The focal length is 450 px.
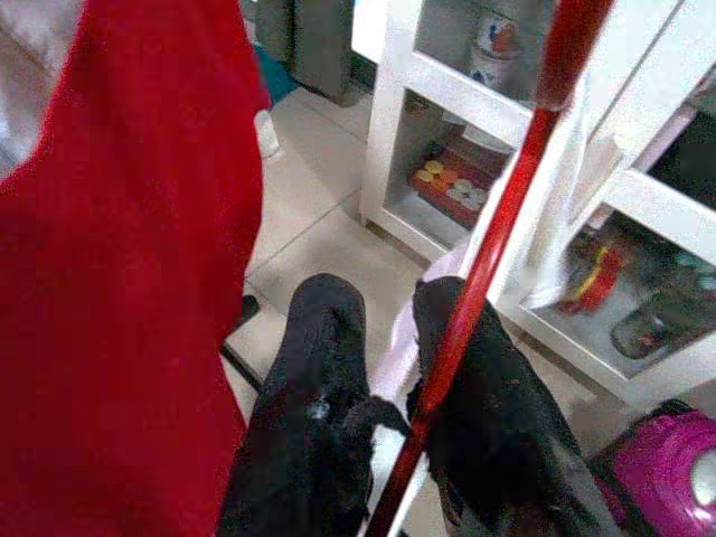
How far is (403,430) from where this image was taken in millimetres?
65

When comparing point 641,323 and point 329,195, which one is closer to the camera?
point 641,323

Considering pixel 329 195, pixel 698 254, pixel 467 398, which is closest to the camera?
pixel 467 398

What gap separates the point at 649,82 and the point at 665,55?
0.03 metres

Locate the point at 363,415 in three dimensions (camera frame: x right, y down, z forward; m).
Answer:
(0.001, 0.022, 0.063)

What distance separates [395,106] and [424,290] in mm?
763

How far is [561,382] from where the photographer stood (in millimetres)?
941

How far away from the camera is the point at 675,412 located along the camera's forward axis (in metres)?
0.80

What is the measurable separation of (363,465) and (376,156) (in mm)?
881

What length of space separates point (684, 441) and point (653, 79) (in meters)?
0.58

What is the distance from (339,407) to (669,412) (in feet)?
3.16

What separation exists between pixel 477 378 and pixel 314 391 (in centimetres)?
2.3

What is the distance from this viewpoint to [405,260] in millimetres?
1039

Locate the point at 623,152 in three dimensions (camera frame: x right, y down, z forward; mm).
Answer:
(363, -149, 615)

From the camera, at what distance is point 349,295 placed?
3.58 inches

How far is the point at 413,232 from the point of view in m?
0.99

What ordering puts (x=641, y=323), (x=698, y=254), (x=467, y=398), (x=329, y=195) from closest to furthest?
(x=467, y=398), (x=698, y=254), (x=641, y=323), (x=329, y=195)

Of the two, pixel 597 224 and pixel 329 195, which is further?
pixel 329 195

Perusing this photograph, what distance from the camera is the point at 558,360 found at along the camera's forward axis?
967mm

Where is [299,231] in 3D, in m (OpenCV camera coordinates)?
(-0.141, -0.074, 1.081)

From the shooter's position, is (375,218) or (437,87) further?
(375,218)

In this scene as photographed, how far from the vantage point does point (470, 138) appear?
0.83m

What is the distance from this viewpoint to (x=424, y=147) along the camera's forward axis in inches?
38.22
